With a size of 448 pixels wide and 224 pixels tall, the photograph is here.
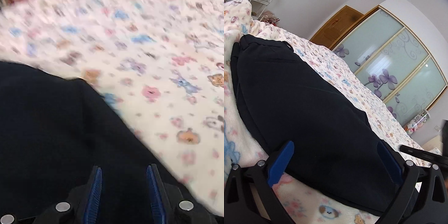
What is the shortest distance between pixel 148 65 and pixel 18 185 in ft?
0.877

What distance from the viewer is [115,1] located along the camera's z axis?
52.7 cm

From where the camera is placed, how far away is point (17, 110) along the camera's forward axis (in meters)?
0.220

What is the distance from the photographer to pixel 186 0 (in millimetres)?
564

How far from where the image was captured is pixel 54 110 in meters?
0.222

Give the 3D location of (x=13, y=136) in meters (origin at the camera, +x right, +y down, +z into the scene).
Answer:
(-0.115, 0.027, 0.196)

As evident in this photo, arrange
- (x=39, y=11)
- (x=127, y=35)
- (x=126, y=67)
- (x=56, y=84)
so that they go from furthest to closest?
(x=39, y=11)
(x=127, y=35)
(x=126, y=67)
(x=56, y=84)

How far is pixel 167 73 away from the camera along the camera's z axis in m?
0.296

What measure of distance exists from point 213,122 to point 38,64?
1.067 feet

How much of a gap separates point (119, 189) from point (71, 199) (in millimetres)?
85

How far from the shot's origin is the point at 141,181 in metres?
0.166

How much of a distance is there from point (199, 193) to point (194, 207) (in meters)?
0.120

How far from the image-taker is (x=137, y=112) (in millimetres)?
247

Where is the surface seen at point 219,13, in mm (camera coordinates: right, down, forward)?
(381, -369, 535)

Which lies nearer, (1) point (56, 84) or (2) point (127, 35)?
(1) point (56, 84)

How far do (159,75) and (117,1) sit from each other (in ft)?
1.235

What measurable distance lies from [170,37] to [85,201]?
38.8 cm

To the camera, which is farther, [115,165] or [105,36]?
[105,36]

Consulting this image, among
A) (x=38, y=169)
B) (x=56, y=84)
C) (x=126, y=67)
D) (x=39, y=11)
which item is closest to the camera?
(x=38, y=169)

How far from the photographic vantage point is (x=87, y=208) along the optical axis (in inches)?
3.02

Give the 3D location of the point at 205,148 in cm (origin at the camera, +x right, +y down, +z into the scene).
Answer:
(11.2, 4.3, 20.3)

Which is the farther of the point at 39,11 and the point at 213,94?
the point at 39,11

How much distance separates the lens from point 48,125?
0.684 feet
